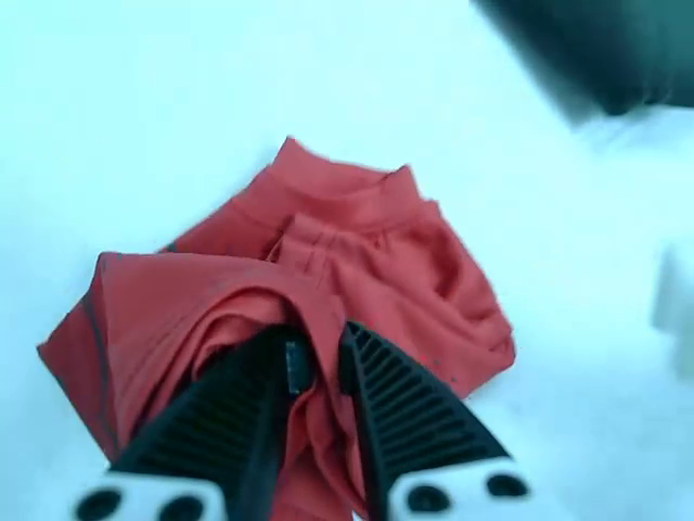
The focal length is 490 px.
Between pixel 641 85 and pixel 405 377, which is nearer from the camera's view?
pixel 405 377

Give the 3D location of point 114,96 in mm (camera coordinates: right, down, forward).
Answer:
(-106, -75, 225)

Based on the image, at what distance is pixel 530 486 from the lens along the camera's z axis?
0.075m

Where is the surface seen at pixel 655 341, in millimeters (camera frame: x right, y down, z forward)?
(134, 35, 213)

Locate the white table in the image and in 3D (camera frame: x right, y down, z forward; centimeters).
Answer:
(142,98), at (-9.3, -7.4, 22.4)

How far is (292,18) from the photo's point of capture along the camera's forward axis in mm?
218

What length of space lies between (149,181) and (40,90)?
0.218 ft

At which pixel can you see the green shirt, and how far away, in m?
(607, 45), 0.191 m

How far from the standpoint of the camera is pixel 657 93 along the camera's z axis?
18.9 cm

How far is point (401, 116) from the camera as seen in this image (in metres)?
0.217

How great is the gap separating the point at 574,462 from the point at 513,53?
18.0 cm

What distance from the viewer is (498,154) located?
0.214 metres

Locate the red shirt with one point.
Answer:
(423, 272)

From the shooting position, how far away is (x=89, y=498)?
0.073 meters

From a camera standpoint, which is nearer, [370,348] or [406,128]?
[370,348]

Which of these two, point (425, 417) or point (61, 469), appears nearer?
point (425, 417)

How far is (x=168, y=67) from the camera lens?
0.223m

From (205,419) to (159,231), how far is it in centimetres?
15.2

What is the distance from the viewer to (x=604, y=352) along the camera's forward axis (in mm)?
214

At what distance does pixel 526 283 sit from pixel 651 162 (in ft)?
0.242
